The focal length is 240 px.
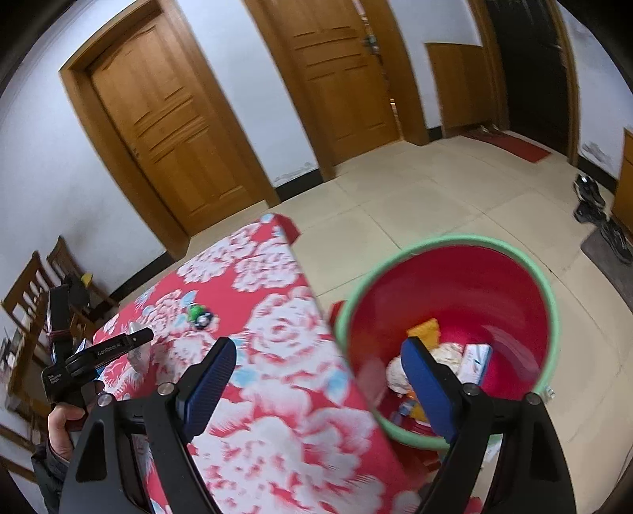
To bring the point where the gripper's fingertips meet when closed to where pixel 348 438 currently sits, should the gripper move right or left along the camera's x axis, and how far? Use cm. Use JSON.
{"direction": "right", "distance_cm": 2.2}

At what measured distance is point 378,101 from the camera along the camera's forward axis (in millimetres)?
1613

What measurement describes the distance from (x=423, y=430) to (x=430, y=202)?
1.158 m

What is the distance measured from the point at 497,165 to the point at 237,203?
1997mm

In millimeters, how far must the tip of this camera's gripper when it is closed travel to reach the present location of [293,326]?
117

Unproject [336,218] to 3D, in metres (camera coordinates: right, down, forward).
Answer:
(0.107, -0.318, 1.351)

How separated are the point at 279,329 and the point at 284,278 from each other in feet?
0.241

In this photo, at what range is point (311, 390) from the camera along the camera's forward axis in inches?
7.40

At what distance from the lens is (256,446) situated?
16.5 centimetres

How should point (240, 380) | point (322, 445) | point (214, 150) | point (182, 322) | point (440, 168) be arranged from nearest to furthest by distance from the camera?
point (322, 445), point (240, 380), point (182, 322), point (440, 168), point (214, 150)

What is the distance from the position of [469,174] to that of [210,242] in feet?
6.206

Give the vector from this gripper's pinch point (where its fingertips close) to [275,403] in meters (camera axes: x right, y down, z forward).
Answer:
(-0.038, 0.076, 0.061)

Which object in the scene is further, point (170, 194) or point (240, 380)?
point (170, 194)

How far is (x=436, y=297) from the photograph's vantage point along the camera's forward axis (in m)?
0.342

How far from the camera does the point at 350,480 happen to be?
126 millimetres

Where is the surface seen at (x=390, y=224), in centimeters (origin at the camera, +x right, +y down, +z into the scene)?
(36.4, -25.4, 116.4)

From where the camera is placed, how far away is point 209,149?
150.2 centimetres

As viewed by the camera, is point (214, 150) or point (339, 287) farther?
point (214, 150)

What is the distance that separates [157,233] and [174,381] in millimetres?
1768

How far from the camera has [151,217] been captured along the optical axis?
1503mm

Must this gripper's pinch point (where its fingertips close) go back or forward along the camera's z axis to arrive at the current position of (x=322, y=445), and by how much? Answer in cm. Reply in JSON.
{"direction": "forward", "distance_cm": 2.3}

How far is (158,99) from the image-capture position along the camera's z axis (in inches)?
43.97

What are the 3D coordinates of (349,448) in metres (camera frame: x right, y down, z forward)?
(0.023, 0.127, 0.144)

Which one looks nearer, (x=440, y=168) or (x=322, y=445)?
(x=322, y=445)

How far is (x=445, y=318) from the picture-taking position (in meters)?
0.371

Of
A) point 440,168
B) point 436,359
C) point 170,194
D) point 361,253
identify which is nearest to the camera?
point 436,359

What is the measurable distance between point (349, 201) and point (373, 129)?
3.001 feet
